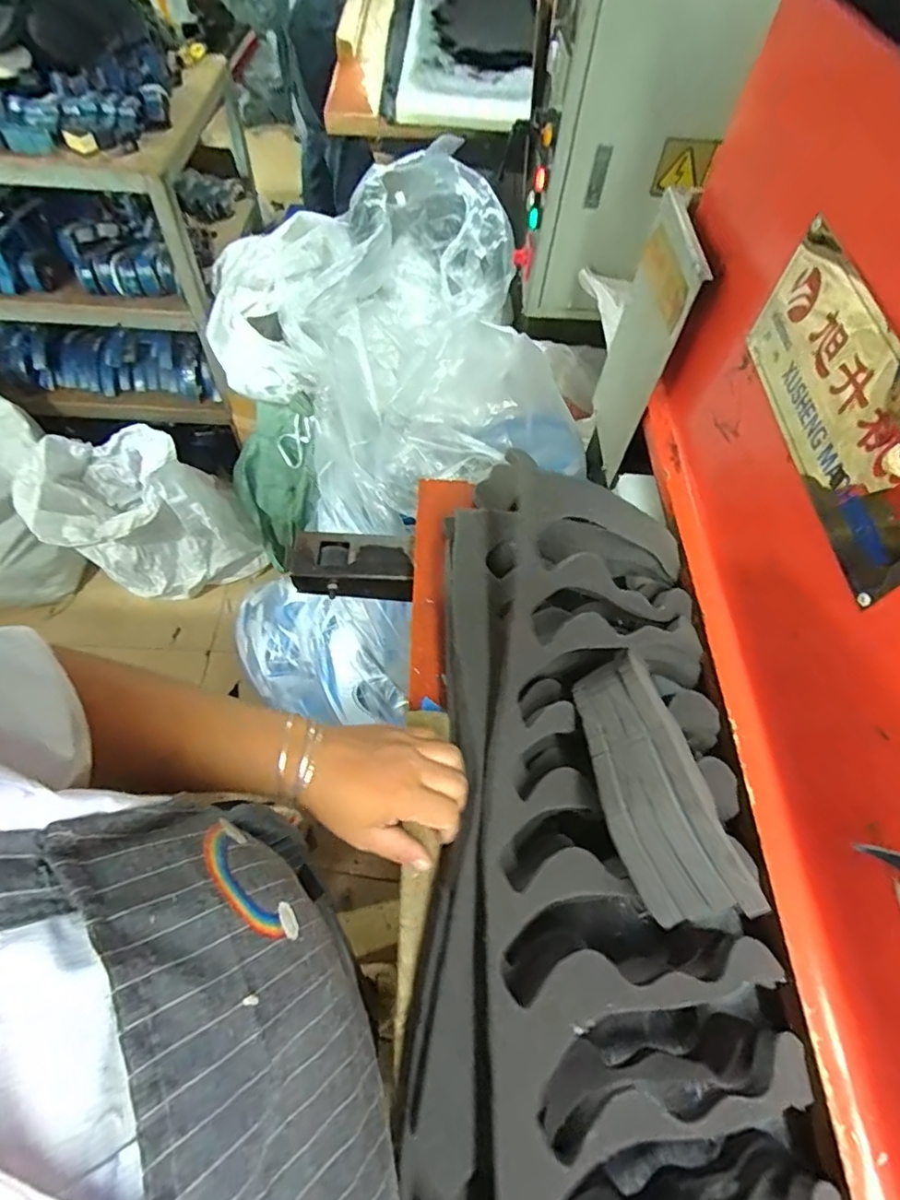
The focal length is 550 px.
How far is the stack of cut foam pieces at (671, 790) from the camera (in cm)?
39.6
